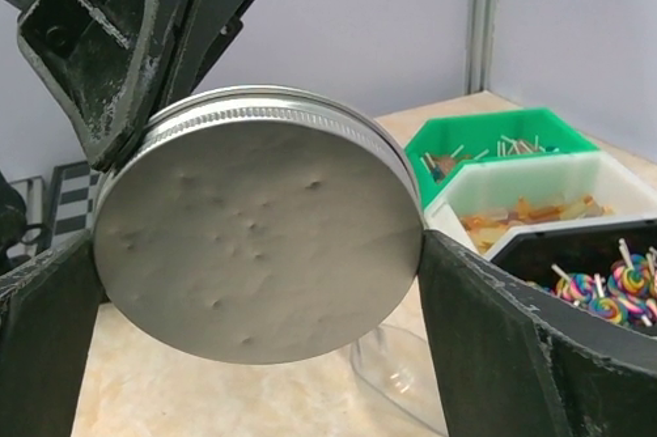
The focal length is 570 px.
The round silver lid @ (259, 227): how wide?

7.6 cm.

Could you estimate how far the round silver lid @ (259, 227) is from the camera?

13.1 cm.

